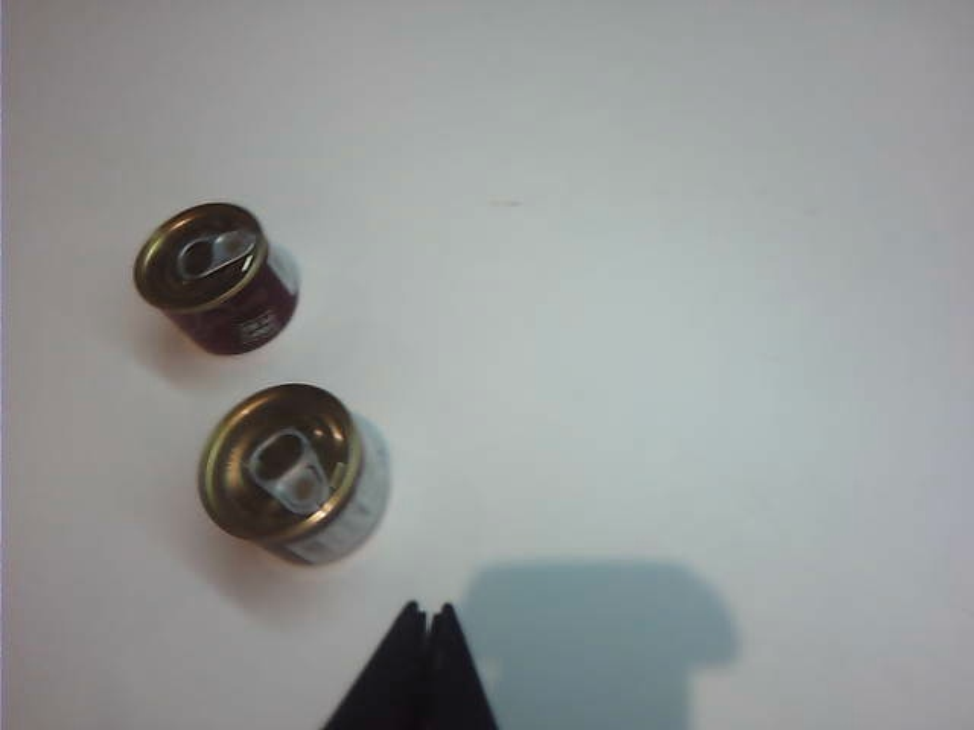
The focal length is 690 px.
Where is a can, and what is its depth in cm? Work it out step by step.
Pixel: (207, 266)
Edge pixels: (165, 223), (276, 335)
Size in the image = sqrt((276 - 165)^2 + (335 - 223)^2) = 158 px
Actual size ≈ 6.6 cm
Distance from the camera = focal length * actual size / size in the image = 690 * 6.6 / 158 = 28.8 cm
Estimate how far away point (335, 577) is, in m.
0.24
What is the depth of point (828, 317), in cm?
26.2
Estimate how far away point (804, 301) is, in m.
0.27
